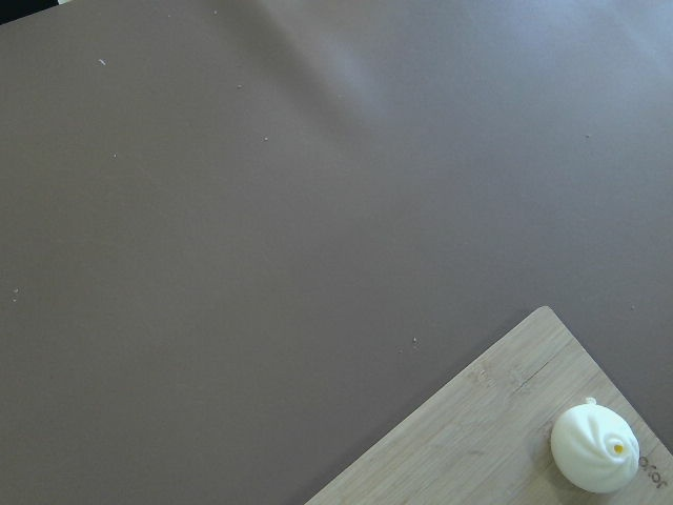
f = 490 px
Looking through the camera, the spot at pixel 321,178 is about 0.419 metres away.
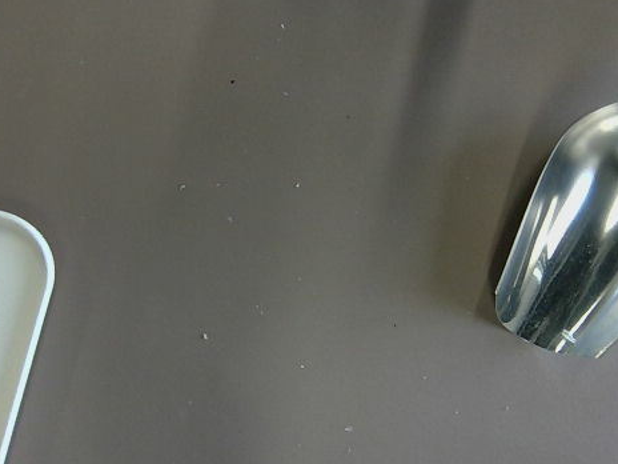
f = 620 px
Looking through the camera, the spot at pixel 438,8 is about 0.355 metres away.
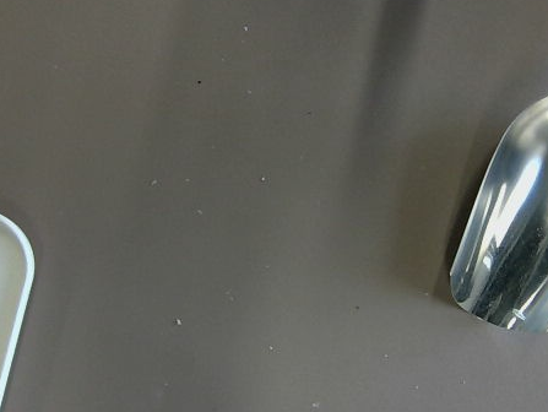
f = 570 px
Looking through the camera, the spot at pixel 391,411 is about 0.337 metres away.
